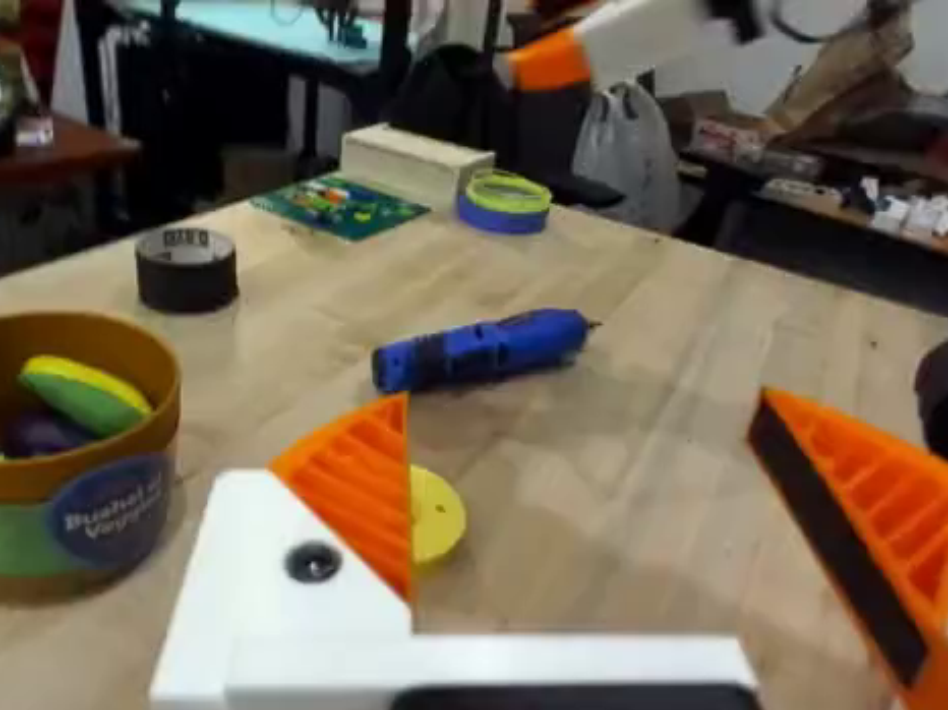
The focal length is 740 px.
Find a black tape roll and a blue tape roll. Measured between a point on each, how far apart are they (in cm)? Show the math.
Black tape roll: pixel (188, 277), depth ≈ 62.4 cm
Blue tape roll: pixel (499, 222), depth ≈ 90.3 cm
Difference in the image plane ≈ 31.5 cm
Depth difference = 90.3 - 62.4 = 27.9 cm
Total distance = √(difference in the image plane² + depth difference²) = √(31.5² + 27.9²) = 42.1 cm
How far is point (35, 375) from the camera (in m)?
0.403
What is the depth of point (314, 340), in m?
0.630
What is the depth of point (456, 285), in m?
0.759
